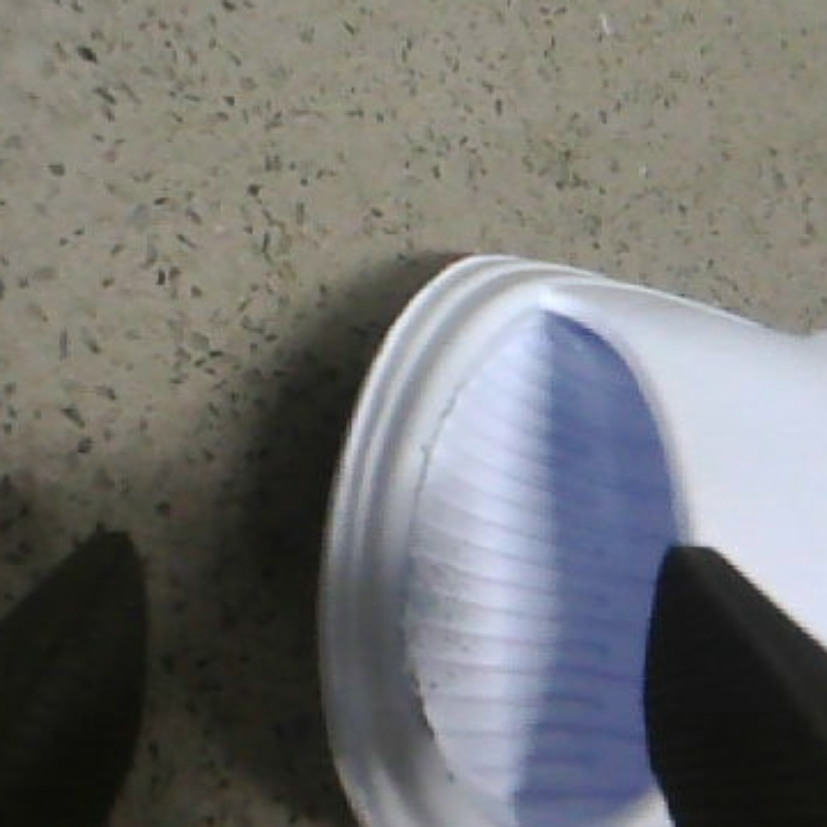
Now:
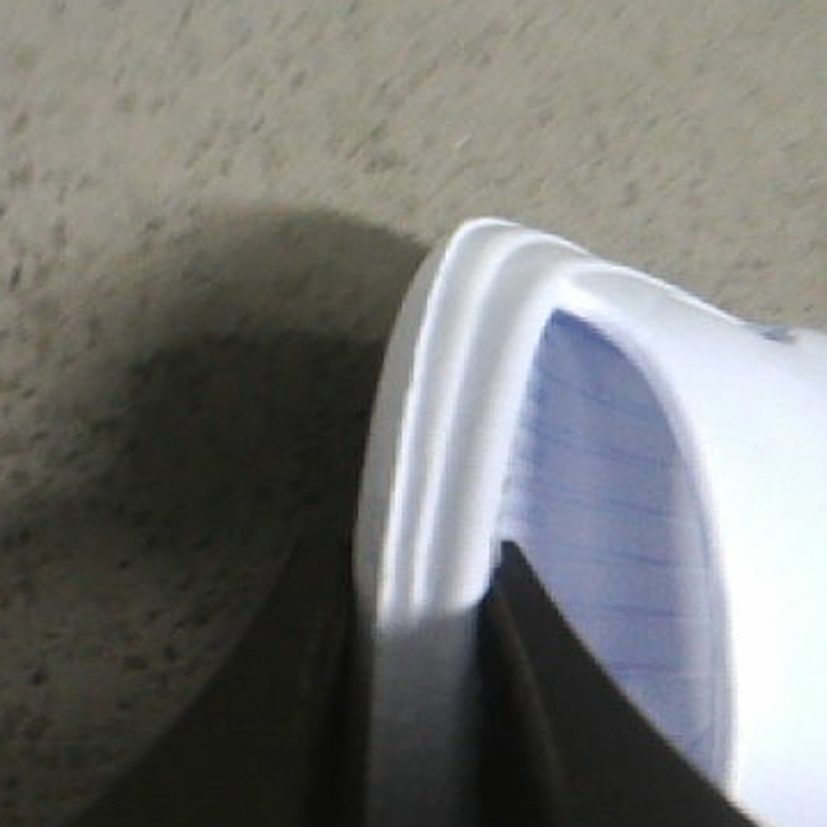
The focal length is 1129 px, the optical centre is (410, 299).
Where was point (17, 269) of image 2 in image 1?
[267, 237]
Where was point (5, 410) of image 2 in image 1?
[252, 348]
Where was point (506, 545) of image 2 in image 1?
moved
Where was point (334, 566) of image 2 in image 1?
on the gripper
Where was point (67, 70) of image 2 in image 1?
[312, 82]
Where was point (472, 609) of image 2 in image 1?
moved
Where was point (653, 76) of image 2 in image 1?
out of view
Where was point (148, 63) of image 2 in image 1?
[376, 81]
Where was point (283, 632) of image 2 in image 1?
on the gripper
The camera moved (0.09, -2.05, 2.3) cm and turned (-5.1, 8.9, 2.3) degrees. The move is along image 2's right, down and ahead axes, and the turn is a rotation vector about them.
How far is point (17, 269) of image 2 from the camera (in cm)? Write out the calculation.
Match in image 1: (267, 237)
Lens distortion: small
Corrected for the turn = (267, 237) rotated by (5.1, -8.9, -2.3) degrees = (77, 141)
Disparity in y = 141 - 269 = -128 px
Pixels from centre = 141 - 299 = -158 px
Depth = (focal length * move down - pixels from centre * move ahead) / disparity = (1129 * (-2.05) - (-158) * 2.3) / (-128) = (-2314.45 - (-363.4)) / (-128) = -1951.05 / (-128) = 15.2 cm
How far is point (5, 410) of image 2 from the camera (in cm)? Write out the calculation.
Match in image 1: (252, 348)
Lens distortion: small
Corrected for the turn = (252, 348) rotated by (5.1, -8.9, -2.3) degrees = (68, 257)
Disparity in y = 257 - 410 = -153 px
Pixels from centre = 257 - 299 = -42 px
Depth = (focal length * move down - pixels from centre * move ahead) / disparity = (1129 * (-2.05) - (-42) * 2.3) / (-153) = (-2314.45 - (-96.6)) / (-153) = -2217.85 / (-153) = 14.5 cm
